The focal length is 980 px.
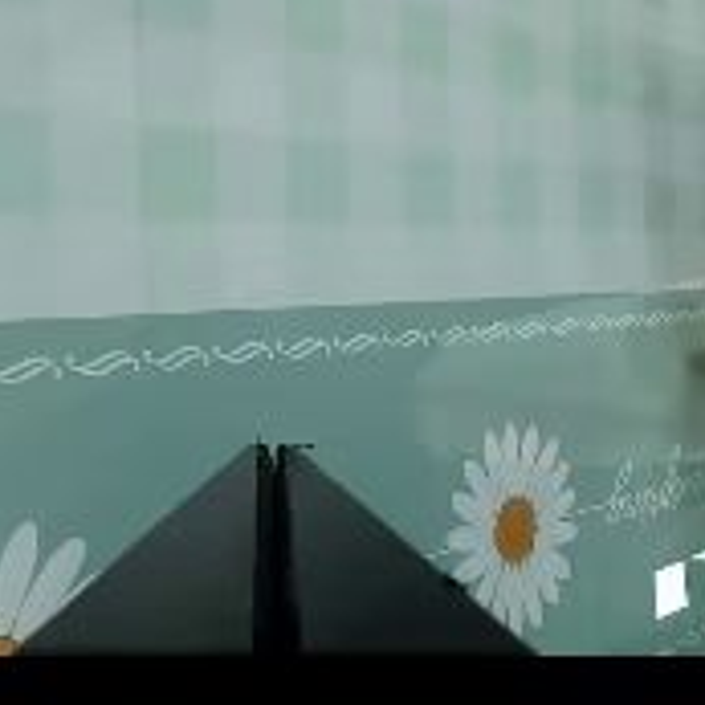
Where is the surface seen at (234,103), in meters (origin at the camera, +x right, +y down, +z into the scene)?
(-0.051, -0.107, 0.416)

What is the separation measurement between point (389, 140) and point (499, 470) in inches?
7.40

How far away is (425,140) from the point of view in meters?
0.50

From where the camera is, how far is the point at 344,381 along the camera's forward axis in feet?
1.51

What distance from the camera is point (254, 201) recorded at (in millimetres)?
423

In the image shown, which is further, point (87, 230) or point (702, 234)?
point (702, 234)

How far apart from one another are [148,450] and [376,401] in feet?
0.42

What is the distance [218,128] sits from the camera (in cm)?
41.0

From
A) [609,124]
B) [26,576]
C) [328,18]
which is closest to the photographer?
[26,576]

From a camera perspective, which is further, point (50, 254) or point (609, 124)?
point (609, 124)

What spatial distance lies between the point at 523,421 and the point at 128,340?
0.26 m

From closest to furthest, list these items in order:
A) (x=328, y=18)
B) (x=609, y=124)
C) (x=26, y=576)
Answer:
1. (x=26, y=576)
2. (x=328, y=18)
3. (x=609, y=124)

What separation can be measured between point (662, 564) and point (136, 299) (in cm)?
42.6

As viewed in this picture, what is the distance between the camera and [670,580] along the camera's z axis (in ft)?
2.17

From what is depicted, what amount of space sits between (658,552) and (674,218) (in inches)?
8.73

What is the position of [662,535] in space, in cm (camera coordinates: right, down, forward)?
(20.1, 11.9, 65.5)

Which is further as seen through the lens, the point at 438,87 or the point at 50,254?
the point at 438,87

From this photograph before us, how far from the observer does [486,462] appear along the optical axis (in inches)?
20.93

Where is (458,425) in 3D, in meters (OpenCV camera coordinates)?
(0.055, 0.038, 0.515)

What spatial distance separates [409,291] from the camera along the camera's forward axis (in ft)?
1.61

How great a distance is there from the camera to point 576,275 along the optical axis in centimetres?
59.2

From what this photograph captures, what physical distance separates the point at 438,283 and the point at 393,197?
0.172 feet

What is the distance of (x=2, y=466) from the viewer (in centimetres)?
34.1
